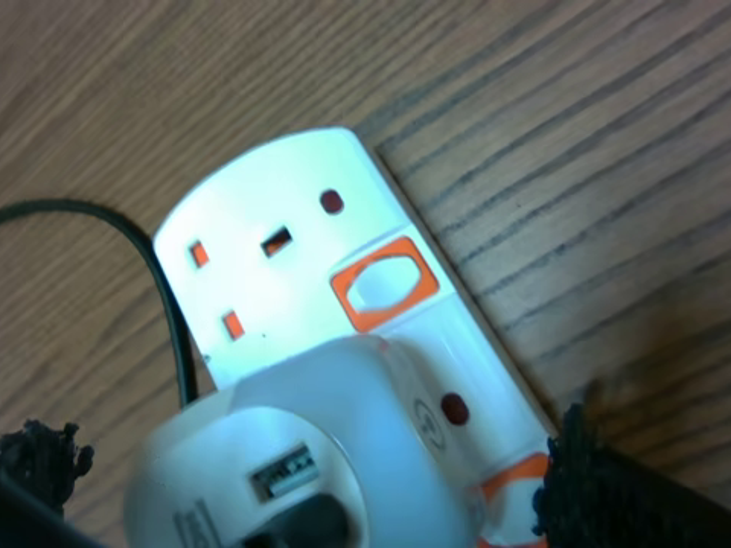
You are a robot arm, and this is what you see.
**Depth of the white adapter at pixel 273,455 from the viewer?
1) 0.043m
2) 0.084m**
2)

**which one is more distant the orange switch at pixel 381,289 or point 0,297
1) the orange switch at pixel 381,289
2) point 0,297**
2)

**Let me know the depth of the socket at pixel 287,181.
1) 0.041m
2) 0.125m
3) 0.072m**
2)

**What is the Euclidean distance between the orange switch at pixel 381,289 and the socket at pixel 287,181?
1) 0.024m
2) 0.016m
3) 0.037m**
3)

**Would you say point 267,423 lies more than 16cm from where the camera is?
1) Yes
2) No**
2)

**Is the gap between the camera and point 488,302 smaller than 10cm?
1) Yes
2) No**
2)

